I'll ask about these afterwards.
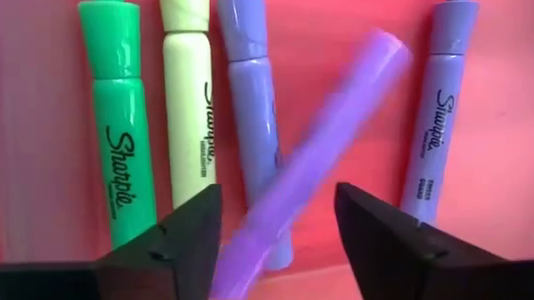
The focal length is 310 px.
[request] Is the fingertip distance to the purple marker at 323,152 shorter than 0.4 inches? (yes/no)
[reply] no
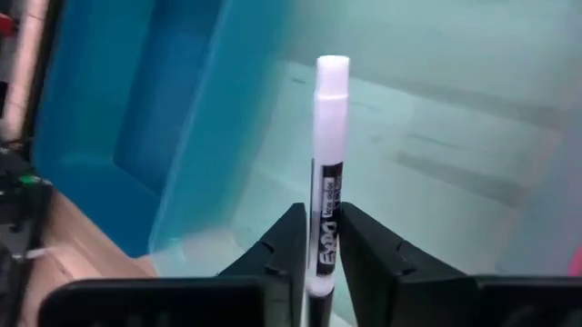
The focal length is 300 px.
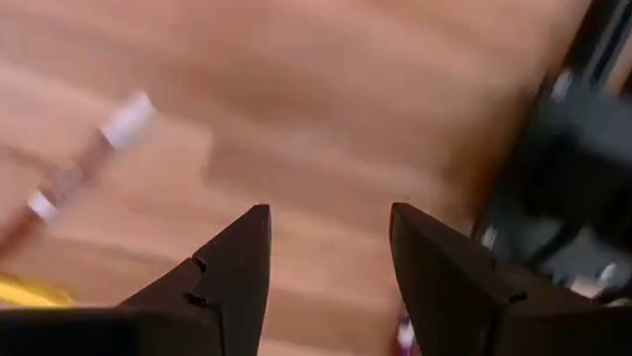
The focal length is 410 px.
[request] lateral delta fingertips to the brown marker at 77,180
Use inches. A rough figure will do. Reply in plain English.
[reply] It comes to 5 inches to the left.
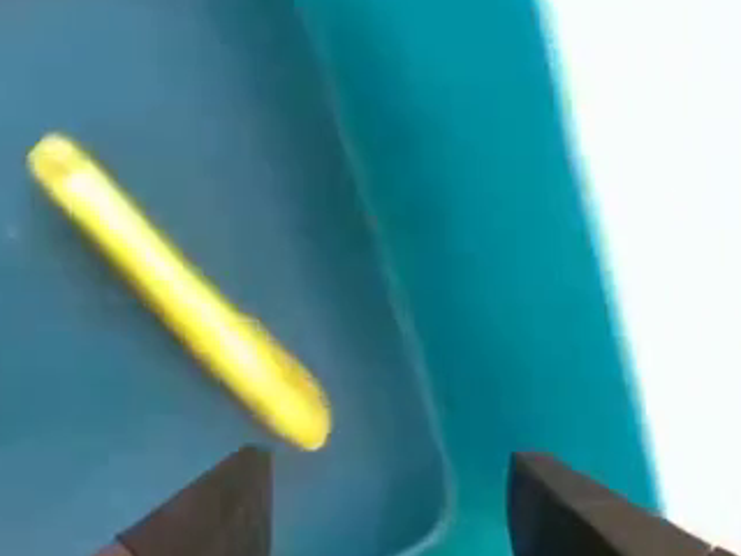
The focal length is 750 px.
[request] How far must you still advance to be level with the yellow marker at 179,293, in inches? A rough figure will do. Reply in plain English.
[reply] 2 inches ahead.
